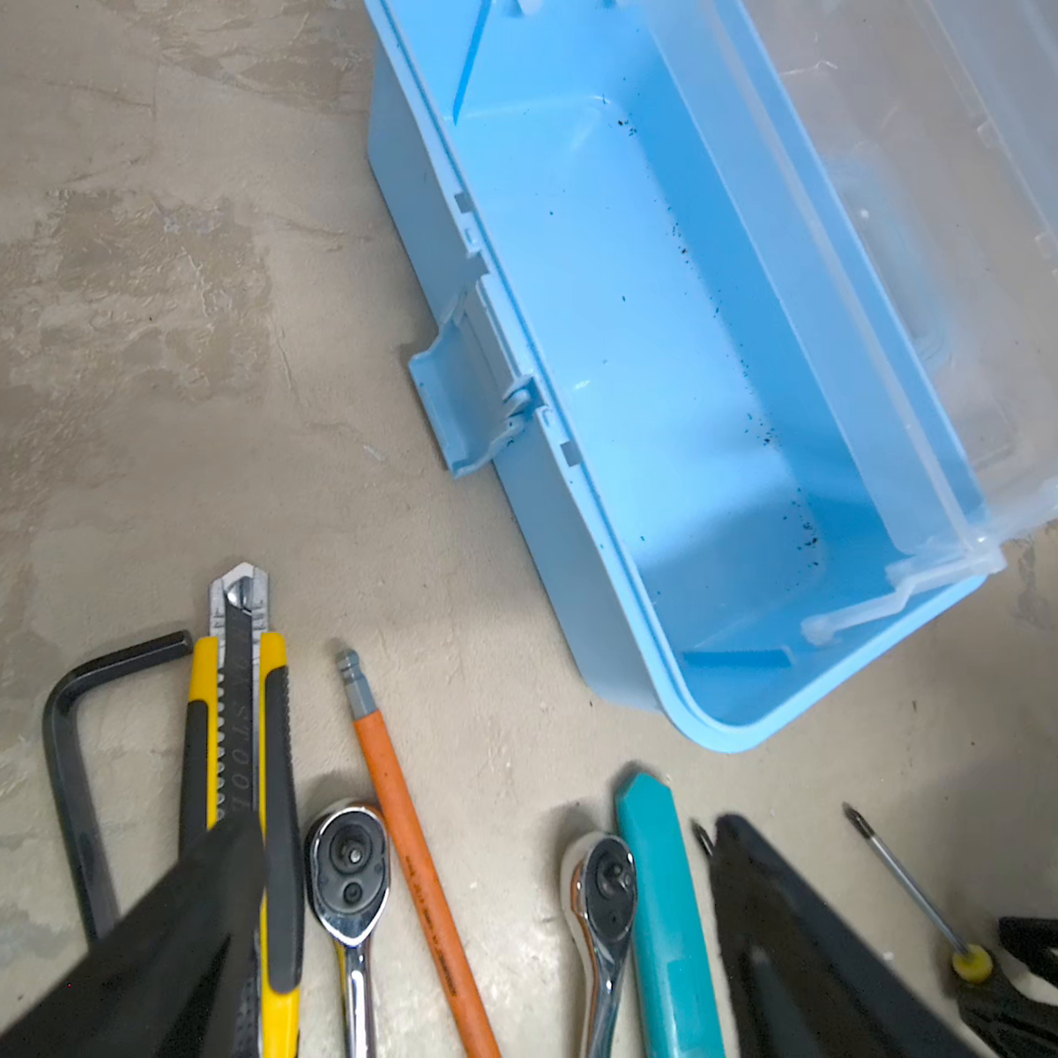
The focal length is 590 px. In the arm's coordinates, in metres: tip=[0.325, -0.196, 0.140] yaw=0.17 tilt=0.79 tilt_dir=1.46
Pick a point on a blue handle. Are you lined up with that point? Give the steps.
Blue handle: pixel (671, 957)
Where the gripper would land, going straight down: (384, 773)
Offset right in the picture ≈ 0.104 m
Offset up in the picture ≈ -0.061 m
Picture right, in the arm's axes = (cos(yaw), sin(yaw)) = (cos(0.17), sin(0.17)) = (0.986, 0.169)
Picture up, in the arm's axes = (-sin(yaw), cos(yaw)) = (-0.169, 0.986)
Move = offset right × picture right + offset up × picture up = 0.104 × (0.986, 0.169) + (-0.061) × (-0.169, 0.986) = (0.113, -0.043) m
Target = tip + move = (0.325, -0.196) + (0.113, -0.043) = (0.438, -0.239) m
Distance to move = √(0.113² + (-0.043)²) = 0.121 m
Lined up (within 0.02 m)? 0.121 ≥ 0.02, so no
